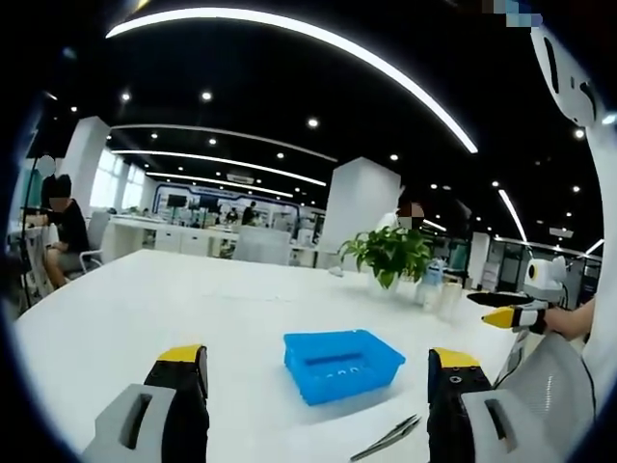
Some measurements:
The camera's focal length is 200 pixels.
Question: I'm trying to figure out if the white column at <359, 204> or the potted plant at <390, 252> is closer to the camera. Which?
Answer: the potted plant

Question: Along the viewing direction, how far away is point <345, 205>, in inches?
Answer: 133.6 inches

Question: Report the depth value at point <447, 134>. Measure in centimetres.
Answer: 201.6 centimetres

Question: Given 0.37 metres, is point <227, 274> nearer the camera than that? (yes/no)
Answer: no

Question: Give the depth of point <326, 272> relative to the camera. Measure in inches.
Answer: 47.8 inches

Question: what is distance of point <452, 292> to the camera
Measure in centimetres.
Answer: 59.2 centimetres

